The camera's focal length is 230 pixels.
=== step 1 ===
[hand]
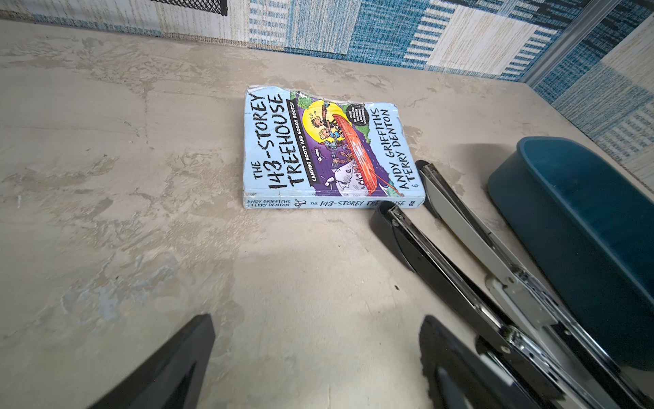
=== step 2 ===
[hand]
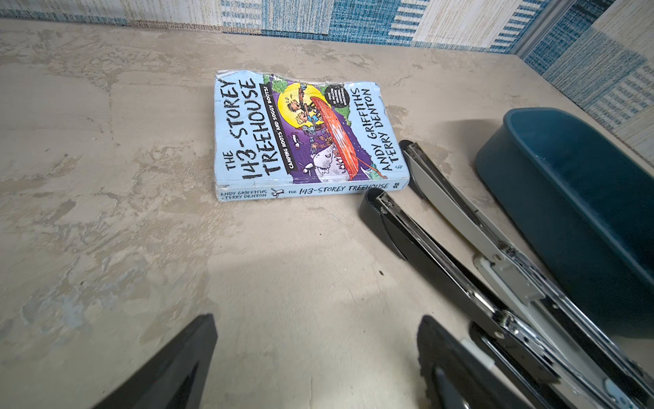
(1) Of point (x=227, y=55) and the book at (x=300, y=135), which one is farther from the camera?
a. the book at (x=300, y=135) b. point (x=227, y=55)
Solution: b. point (x=227, y=55)
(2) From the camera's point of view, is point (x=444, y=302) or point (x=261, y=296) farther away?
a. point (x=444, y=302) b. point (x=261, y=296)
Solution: a. point (x=444, y=302)
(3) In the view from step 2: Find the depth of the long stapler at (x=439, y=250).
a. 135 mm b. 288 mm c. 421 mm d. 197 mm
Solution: d. 197 mm
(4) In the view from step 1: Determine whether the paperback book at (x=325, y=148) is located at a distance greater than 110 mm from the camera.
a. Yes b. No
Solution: a. Yes
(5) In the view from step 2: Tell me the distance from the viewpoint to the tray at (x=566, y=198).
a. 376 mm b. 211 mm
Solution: b. 211 mm
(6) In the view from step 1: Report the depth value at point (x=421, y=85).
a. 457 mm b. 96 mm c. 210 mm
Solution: a. 457 mm
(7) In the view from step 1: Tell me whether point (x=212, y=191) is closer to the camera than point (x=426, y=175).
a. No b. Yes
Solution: b. Yes
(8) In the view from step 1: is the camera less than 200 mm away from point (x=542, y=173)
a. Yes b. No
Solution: b. No
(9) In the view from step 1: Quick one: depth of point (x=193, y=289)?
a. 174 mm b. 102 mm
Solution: a. 174 mm
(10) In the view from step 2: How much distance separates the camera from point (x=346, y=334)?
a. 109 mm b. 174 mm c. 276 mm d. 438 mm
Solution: b. 174 mm
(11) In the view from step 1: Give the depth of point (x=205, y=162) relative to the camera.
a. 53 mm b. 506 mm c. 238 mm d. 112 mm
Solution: c. 238 mm
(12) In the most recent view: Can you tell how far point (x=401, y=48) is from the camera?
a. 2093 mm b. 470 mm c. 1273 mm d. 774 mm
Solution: b. 470 mm
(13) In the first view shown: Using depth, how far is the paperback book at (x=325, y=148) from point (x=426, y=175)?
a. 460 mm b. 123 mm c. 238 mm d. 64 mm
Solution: b. 123 mm
